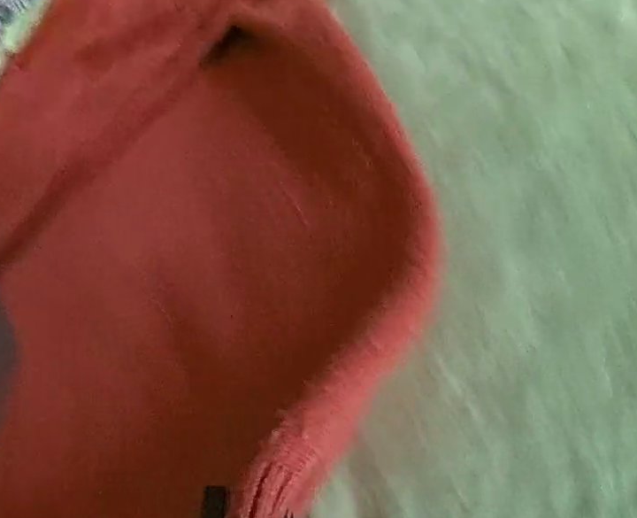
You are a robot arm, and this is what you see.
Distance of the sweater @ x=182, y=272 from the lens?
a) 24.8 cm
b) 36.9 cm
a
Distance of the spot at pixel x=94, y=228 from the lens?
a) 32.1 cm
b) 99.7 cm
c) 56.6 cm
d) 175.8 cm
a
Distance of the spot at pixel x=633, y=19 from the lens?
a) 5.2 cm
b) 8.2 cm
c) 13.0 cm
c
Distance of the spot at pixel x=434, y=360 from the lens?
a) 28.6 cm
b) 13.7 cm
b
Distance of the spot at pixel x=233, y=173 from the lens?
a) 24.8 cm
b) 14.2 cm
a
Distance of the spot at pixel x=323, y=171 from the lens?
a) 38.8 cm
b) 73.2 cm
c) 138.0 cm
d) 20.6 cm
d
